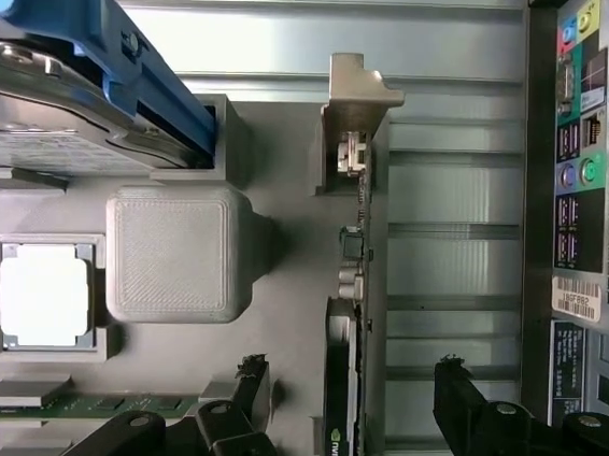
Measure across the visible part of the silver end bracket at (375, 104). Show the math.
Actual span ≈ 1.9 cm
Edge pixels: (328, 104), (402, 104)
Apparent span = 402 - 328 = 74 px
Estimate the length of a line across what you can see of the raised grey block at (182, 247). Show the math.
Actual span ≈ 2.8 cm
Edge pixels: (182, 184), (182, 323)
Apparent span = 323 - 184 = 139 px
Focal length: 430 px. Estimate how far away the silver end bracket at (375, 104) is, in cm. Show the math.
Distance from the camera = focal length · actual span / apparent span = 430 · 1.9 / 74 = 11.0 cm
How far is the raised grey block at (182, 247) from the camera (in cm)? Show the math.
Distance from the camera = focal length · actual span / apparent span = 430 · 2.8 / 139 = 8.7 cm
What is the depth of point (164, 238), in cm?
8.5
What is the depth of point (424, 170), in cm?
23.2
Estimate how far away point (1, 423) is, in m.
0.197
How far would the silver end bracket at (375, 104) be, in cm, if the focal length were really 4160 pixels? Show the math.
Distance from the camera = focal length · actual span / apparent span = 4160 · 1.9 / 74 = 106.8 cm
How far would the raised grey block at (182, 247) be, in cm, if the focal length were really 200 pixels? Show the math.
Distance from the camera = focal length · actual span / apparent span = 200 · 2.8 / 139 = 4.0 cm
